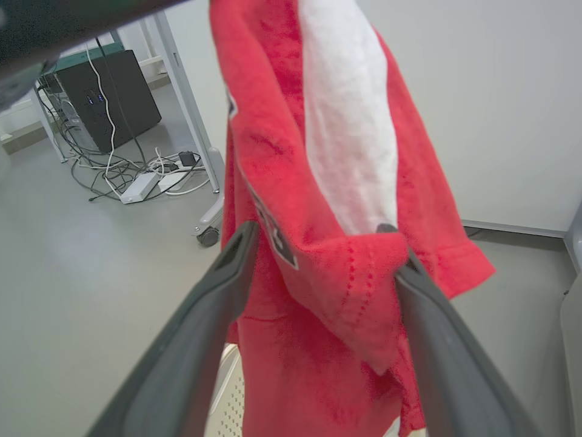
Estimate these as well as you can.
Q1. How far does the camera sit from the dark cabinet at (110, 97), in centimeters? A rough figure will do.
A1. Approximately 173 centimetres.

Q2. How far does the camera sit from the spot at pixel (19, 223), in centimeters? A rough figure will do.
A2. Approximately 131 centimetres.

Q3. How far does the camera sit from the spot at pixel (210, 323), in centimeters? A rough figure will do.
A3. Approximately 7 centimetres.

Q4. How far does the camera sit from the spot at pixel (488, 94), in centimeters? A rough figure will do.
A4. Approximately 52 centimetres.

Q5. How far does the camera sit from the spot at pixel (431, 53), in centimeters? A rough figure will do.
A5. Approximately 52 centimetres.

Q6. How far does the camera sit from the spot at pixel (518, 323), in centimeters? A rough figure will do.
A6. Approximately 56 centimetres.

